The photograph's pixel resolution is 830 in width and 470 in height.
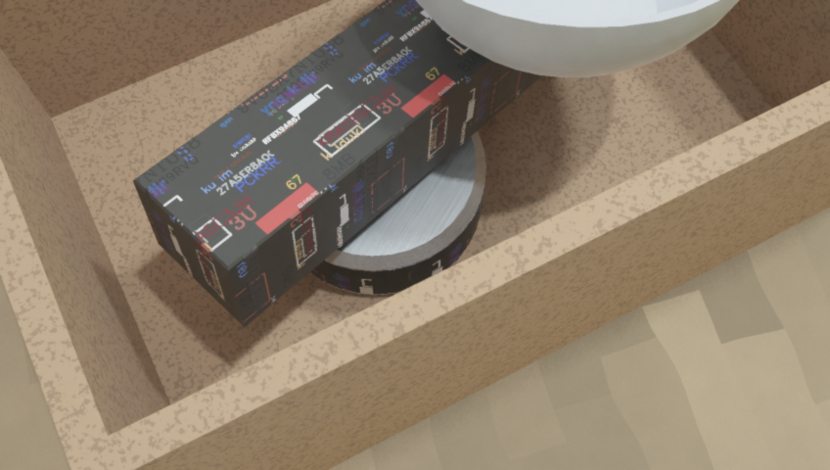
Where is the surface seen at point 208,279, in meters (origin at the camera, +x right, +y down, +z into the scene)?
(-0.066, 0.014, 0.290)

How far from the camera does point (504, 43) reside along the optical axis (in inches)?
10.18

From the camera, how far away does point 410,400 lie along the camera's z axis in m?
0.30

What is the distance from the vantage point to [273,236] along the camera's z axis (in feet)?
0.89

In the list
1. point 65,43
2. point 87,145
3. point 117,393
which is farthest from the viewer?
point 87,145

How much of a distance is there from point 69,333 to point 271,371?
54 millimetres

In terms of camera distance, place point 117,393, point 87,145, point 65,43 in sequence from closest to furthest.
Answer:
point 117,393, point 65,43, point 87,145

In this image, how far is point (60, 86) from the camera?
37.6cm

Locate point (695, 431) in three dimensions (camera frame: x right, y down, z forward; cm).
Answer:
(10.5, 7.4, 33.9)

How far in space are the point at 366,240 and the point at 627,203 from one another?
0.11 m

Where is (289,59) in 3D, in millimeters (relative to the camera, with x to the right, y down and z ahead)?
(-56, -78, 401)

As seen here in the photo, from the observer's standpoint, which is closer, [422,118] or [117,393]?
[117,393]

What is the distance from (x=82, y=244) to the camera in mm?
315

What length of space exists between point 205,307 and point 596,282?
0.516 feet

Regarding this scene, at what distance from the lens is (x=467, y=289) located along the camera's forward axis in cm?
23.4

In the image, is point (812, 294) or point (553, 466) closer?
point (553, 466)

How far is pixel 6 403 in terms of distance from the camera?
343 mm

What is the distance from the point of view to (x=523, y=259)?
0.778 ft

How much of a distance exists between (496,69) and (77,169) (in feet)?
0.60

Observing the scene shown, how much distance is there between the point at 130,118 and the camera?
389 mm

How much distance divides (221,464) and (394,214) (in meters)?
0.12

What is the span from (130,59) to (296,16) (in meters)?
0.08
